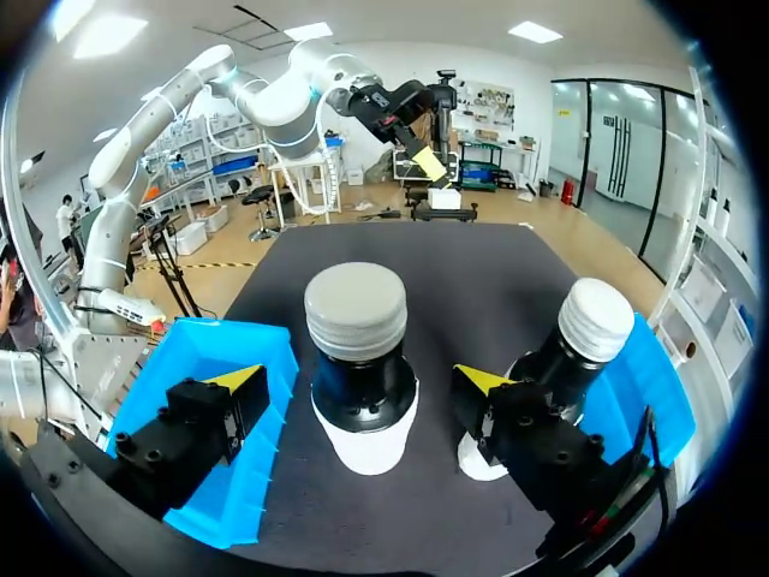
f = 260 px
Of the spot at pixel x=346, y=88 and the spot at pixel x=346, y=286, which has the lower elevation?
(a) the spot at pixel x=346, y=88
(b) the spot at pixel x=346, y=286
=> b
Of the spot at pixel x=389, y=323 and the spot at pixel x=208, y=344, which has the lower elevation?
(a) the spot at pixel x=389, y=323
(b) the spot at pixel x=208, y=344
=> b
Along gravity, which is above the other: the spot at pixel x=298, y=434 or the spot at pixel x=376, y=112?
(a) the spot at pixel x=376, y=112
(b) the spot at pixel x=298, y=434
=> a
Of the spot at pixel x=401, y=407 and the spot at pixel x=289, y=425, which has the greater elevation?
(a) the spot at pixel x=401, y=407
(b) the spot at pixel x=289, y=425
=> a
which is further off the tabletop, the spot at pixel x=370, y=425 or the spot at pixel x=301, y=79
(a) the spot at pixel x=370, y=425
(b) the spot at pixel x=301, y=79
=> b
